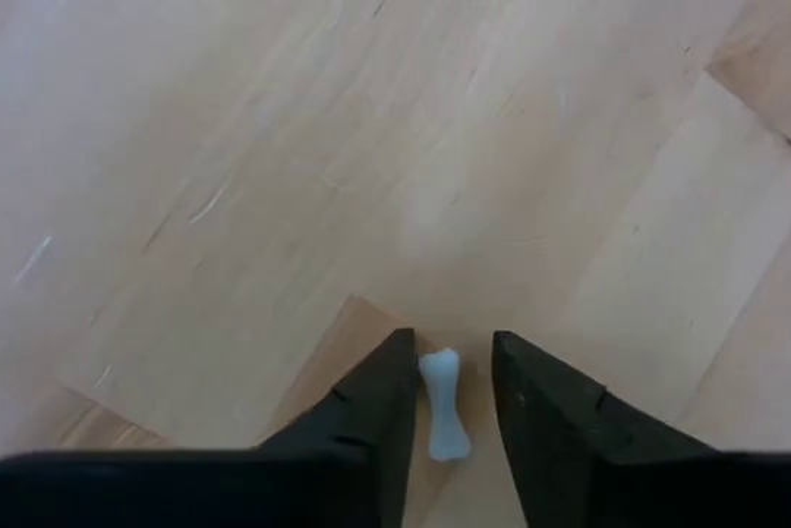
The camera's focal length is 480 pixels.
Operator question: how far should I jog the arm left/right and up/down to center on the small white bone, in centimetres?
0.4 cm left, 0.5 cm down
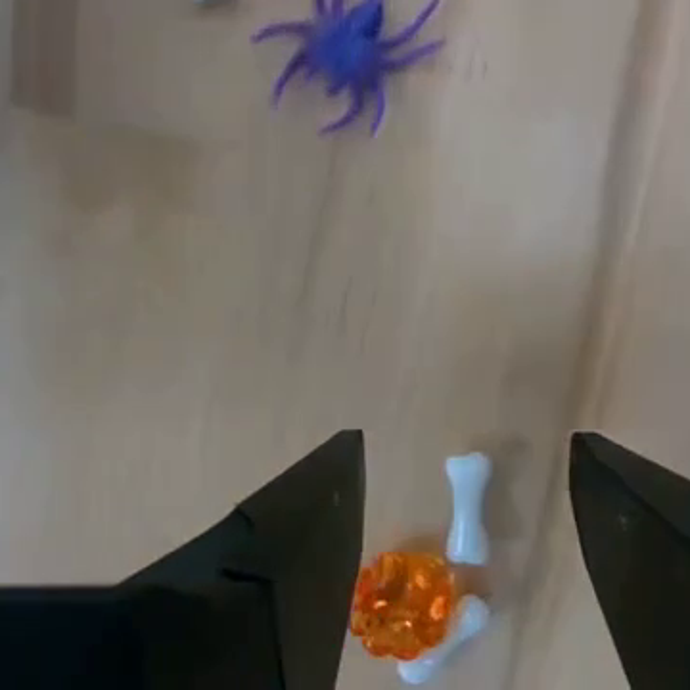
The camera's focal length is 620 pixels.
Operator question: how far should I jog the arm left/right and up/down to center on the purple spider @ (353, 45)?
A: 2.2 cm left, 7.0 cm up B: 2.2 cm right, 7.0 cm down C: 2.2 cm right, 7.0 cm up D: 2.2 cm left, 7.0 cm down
A: 2.2 cm left, 7.0 cm up
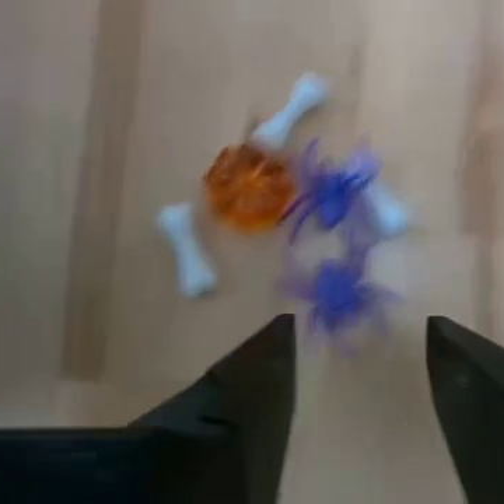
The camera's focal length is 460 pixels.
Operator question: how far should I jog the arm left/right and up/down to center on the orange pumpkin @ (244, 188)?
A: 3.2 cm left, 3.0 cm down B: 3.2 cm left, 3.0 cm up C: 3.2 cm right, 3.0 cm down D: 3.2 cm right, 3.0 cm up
B: 3.2 cm left, 3.0 cm up
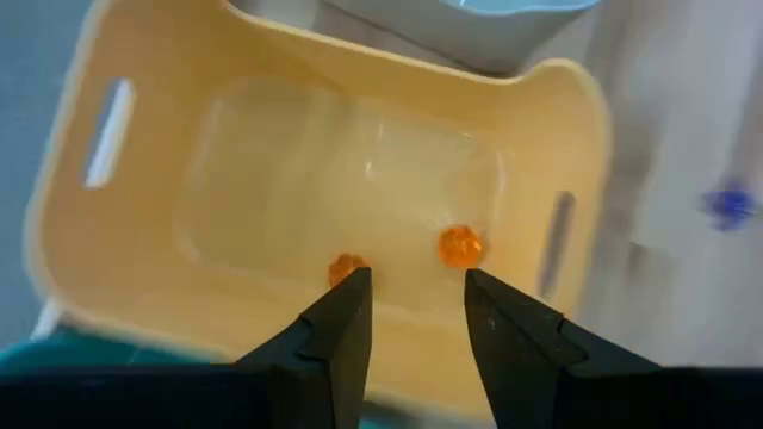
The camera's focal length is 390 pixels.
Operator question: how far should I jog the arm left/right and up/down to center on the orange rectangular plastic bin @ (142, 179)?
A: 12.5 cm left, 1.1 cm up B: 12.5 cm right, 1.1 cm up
A: 12.5 cm left, 1.1 cm up
